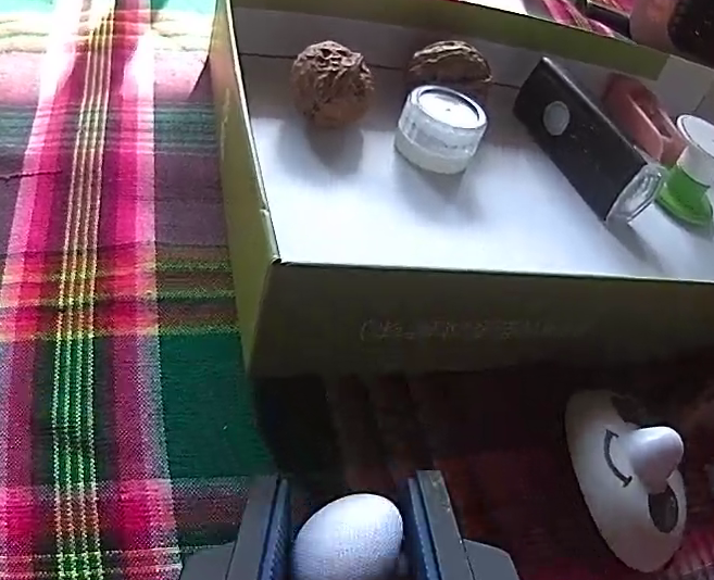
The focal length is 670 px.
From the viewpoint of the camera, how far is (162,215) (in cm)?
17.5

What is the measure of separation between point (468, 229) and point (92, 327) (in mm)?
113

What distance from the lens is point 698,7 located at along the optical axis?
1.098 ft

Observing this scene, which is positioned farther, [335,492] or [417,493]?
[335,492]

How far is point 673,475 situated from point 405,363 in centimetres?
6.9

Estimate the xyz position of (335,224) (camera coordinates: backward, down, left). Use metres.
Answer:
(-0.187, -0.018, 0.006)

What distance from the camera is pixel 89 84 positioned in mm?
210

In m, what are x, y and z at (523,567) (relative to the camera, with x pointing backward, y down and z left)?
(-0.133, 0.060, -0.036)

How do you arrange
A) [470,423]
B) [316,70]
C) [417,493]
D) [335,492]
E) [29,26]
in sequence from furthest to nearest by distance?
[29,26] → [316,70] → [470,423] → [335,492] → [417,493]

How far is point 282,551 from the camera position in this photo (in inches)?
3.89

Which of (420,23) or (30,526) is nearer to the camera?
(30,526)

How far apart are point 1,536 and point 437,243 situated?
0.451 feet

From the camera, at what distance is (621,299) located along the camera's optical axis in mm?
150

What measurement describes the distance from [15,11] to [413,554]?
0.823 feet

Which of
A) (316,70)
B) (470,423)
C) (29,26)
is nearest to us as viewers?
(470,423)

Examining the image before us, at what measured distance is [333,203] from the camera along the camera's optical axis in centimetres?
19.2

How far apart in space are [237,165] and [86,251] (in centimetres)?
4.4

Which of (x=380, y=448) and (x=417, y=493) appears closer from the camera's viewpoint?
(x=417, y=493)

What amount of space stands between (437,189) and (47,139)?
122 mm

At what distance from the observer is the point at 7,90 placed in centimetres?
19.8

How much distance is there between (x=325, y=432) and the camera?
0.144 m

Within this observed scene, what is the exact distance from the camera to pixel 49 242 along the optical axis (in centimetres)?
16.0

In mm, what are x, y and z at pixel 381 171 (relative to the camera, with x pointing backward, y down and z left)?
(-209, -37, -8)
